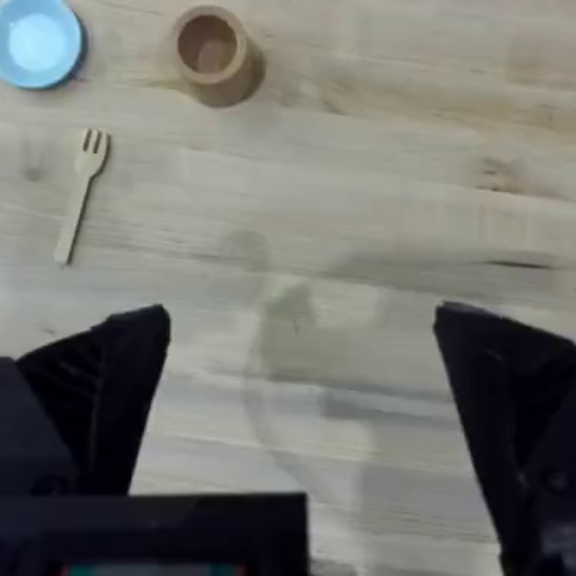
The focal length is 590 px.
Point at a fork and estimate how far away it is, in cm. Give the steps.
Location: (90, 160)
Opposite edges: (56, 261), (99, 130)
Size in the image = sqrt((99 - 56)^2 + (261 - 130)^2) = 138 px
Real size ≈ 11.4 cm
Distance = focal length * real size / size in the image = 590 * 11.4 / 138 = 48.7 cm
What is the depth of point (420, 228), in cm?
48.6
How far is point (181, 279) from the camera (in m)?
0.486
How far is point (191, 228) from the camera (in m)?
0.486
